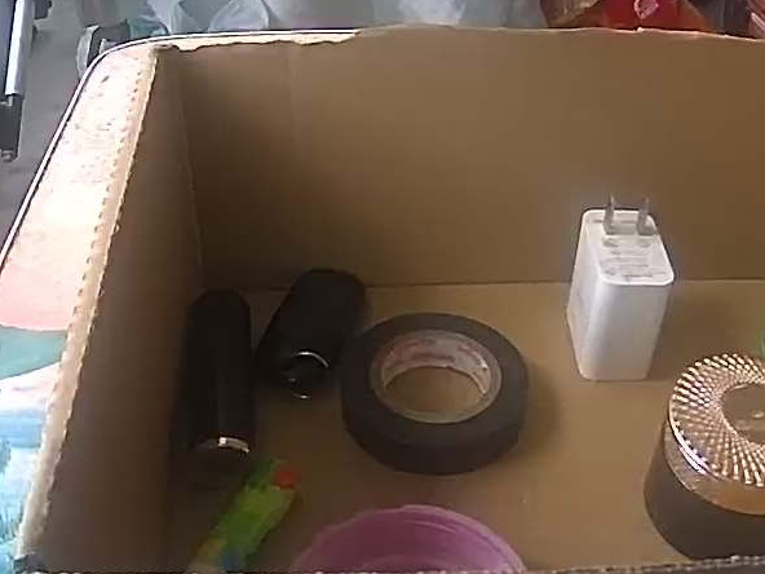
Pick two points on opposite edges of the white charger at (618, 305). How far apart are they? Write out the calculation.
Real span ~ 6.7 cm
Edges: (607, 382), (633, 205)
Span in the image = sqrt((633 - 607)**2 + (382 - 205)**2) = 179 px
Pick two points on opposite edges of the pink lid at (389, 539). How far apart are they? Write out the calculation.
Real span ~ 5.9 cm
Edges: (312, 539), (507, 540)
Span in the image = sqrt((507 - 312)**2 + (540 - 539)**2) = 195 px
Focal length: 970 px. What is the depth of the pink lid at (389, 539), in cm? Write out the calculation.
Depth = focal length * real span / span in the image = 970 * 5.9 / 195 = 29.3 cm
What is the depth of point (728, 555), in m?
0.278
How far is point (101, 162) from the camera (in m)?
0.492
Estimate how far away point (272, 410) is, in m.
0.358
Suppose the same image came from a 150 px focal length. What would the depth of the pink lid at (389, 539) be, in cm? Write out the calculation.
Depth = focal length * real span / span in the image = 150 * 5.9 / 195 = 4.5 cm
